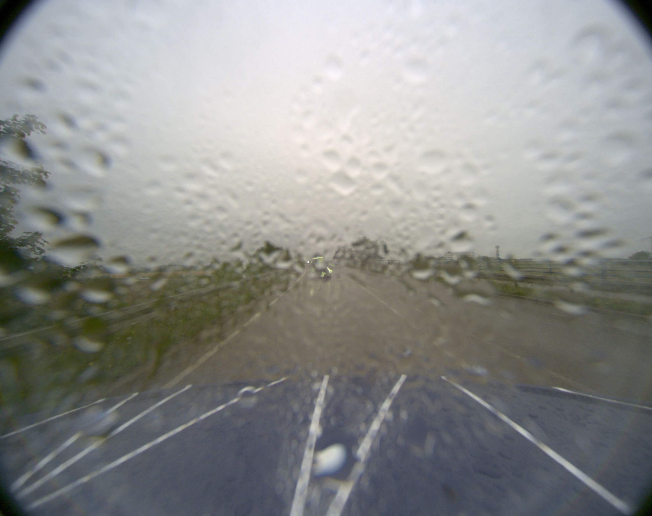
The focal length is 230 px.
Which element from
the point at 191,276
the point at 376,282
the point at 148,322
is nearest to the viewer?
the point at 148,322

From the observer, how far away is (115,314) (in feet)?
21.3

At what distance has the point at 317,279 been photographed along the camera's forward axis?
18.1 m

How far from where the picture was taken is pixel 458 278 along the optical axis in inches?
533

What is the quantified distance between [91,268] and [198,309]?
350 cm

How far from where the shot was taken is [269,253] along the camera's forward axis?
1402 inches

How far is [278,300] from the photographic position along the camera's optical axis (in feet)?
31.0

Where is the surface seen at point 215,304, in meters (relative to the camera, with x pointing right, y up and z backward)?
(-3.11, -1.22, -6.38)

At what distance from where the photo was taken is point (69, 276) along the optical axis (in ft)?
19.2

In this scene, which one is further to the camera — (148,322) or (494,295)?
(494,295)

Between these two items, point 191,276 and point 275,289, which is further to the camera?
point 191,276

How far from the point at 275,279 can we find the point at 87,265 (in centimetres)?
931

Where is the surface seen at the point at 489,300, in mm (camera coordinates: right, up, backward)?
(7121, -1731, -10022)

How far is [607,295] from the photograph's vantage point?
254 inches

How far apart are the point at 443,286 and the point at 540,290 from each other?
171 inches

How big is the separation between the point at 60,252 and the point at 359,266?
33.5 meters

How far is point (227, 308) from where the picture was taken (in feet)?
21.9

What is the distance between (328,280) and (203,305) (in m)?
12.0

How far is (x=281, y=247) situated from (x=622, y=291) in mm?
50388

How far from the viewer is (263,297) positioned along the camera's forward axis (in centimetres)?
905

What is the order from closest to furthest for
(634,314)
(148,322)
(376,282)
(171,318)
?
(148,322) < (171,318) < (634,314) < (376,282)

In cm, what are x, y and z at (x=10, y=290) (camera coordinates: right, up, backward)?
(-693, -65, -501)

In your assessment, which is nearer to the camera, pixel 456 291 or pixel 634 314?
pixel 634 314
